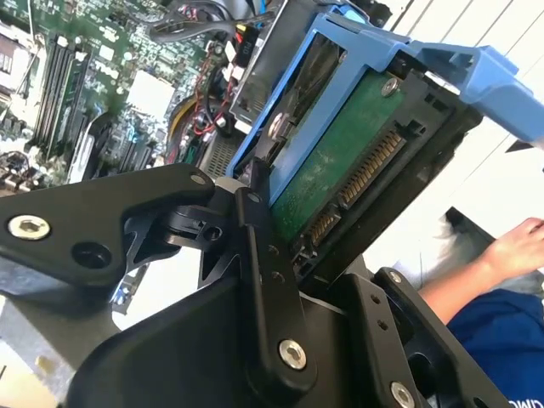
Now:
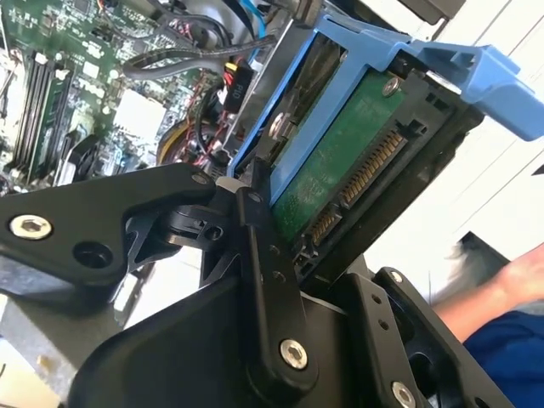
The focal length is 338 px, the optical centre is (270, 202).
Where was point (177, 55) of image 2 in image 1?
[192, 26]
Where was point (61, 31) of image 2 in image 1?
[80, 16]
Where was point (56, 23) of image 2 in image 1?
[76, 9]
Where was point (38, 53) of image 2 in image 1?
[60, 37]
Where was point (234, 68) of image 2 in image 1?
[243, 28]
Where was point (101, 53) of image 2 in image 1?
[116, 37]
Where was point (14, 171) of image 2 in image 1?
[34, 148]
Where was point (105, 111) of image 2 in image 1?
[119, 91]
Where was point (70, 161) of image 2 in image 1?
[89, 133]
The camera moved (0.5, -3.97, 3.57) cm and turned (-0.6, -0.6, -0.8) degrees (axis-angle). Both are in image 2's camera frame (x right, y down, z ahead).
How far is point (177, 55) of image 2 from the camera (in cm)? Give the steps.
In image 1: (192, 26)
Lens distortion: small
With the camera's turn undone = (192, 26) rotated by (0.6, 0.6, 0.8) degrees = (198, 21)
Parallax in y = 21 - 55 = -34 px
Pixels from centre = 21 - 202 = -181 px
Depth = (focal length * move down - pixels from centre * move ahead) / parallax = (338 * (-3.97) - (-181) * 3.57) / (-34) = (-1341.86 - (-646.17)) / (-34) = -695.69 / (-34) = 20.5 cm
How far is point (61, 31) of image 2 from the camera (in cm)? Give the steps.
In image 1: (80, 16)
Lens distortion: small
With the camera's turn undone = (80, 16) rotated by (0.6, 0.6, 0.8) degrees = (86, 10)
Parallax in x = 86 - 61 = 25 px
Pixels from centre = 86 - 270 = -184 px
Depth = (focal length * move right - pixels from centre * move ahead) / parallax = (338 * 0.5 - (-184) * 3.57) / 25 = (169 - (-656.88)) / 25 = 825.88 / 25 = 33.0 cm
